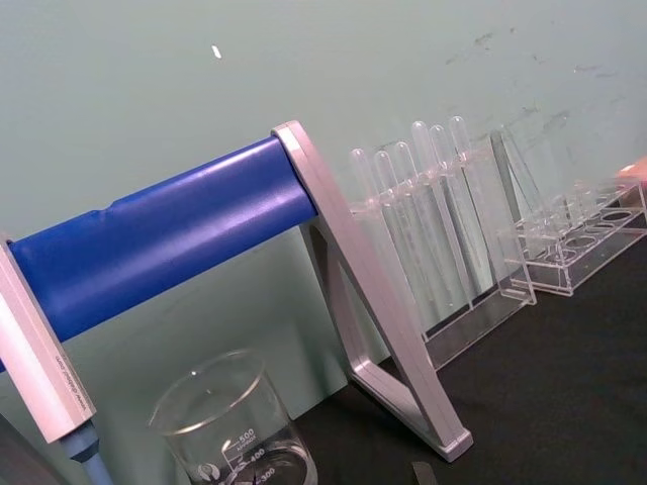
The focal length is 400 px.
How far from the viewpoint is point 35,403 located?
8.30 inches

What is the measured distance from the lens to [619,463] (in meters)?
0.295

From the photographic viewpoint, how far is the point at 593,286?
1.536 ft

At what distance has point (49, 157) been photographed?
0.367 metres

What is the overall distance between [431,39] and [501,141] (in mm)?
172

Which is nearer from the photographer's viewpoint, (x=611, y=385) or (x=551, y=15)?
(x=611, y=385)

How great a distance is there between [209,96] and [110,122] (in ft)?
0.329

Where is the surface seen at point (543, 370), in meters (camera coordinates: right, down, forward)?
(0.215, 0.132, 0.389)

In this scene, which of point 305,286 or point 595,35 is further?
point 595,35

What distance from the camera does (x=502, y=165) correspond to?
55.8 centimetres

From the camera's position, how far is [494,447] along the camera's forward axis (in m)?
0.337

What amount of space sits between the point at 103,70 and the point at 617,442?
0.547m

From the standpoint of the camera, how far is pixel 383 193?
478 millimetres

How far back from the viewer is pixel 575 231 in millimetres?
583

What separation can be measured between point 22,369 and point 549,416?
1.282ft

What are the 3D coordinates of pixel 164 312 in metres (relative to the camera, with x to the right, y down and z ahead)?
(-0.164, 0.078, 0.403)

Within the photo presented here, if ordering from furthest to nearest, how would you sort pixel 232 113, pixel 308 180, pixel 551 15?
pixel 551 15 → pixel 232 113 → pixel 308 180

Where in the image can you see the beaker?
(230, 429)
